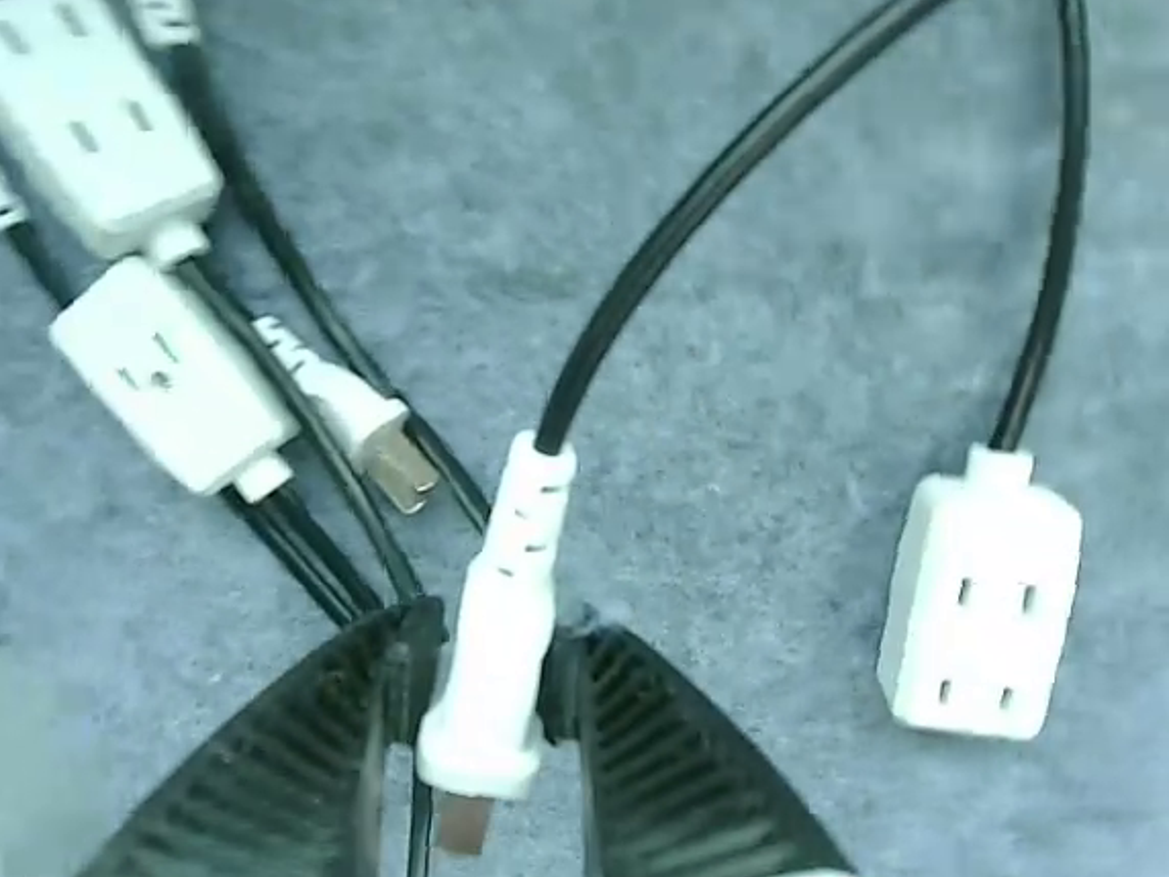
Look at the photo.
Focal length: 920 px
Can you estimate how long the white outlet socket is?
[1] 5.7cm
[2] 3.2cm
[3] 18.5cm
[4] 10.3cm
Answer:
[1] 5.7cm
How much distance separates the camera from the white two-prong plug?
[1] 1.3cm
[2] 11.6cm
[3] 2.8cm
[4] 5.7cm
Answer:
[2] 11.6cm
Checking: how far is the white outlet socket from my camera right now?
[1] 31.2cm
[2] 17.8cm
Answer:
[2] 17.8cm
